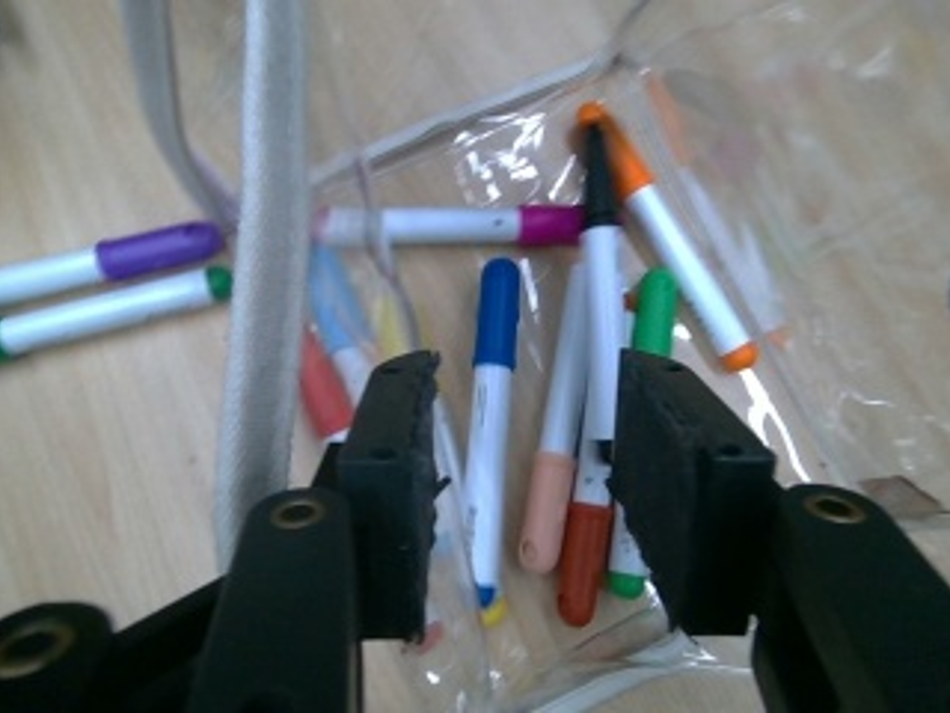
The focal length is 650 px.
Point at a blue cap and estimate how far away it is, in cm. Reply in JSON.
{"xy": [500, 274], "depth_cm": 25.4}
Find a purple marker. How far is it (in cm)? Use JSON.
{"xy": [529, 227], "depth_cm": 27.0}
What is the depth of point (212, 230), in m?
0.263
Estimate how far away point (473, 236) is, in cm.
27.2
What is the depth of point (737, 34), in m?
0.313
